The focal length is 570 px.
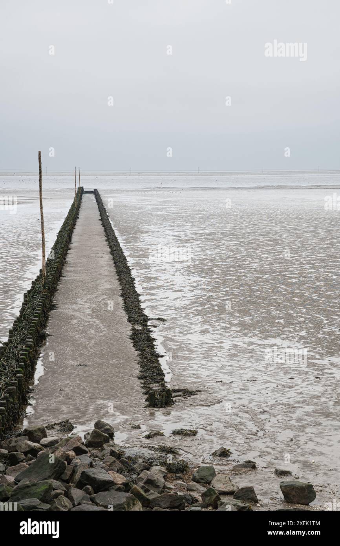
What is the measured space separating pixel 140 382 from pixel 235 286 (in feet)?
23.9

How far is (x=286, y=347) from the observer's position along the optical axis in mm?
10930

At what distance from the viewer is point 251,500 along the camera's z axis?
580 centimetres

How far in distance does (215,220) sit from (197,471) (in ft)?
97.2

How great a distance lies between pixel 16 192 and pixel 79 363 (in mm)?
65914

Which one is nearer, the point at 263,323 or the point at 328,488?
the point at 328,488

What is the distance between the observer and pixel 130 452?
6.88 metres

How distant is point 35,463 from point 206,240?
797 inches

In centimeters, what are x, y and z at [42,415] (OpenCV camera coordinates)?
(-181, 203, 809)

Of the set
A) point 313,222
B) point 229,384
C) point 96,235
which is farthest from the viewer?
point 313,222

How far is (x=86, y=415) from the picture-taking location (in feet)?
26.5

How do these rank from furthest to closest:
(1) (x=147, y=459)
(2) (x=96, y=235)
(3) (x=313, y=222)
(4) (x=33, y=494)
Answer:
(3) (x=313, y=222)
(2) (x=96, y=235)
(1) (x=147, y=459)
(4) (x=33, y=494)

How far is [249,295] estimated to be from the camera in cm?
1498

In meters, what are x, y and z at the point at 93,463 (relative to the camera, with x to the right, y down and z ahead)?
(-0.87, 2.15, 6.41)

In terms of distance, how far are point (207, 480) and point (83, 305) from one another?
8.39 m

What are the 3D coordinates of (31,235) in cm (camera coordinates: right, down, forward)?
(-680, -185, 2802)

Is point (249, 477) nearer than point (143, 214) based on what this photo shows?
Yes

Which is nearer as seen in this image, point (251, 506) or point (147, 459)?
point (251, 506)

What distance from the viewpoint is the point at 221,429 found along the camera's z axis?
767 centimetres

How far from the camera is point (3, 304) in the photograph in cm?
1431

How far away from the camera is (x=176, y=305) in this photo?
1424 cm

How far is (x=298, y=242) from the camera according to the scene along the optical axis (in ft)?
82.3

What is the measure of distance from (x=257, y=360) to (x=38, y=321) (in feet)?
14.8
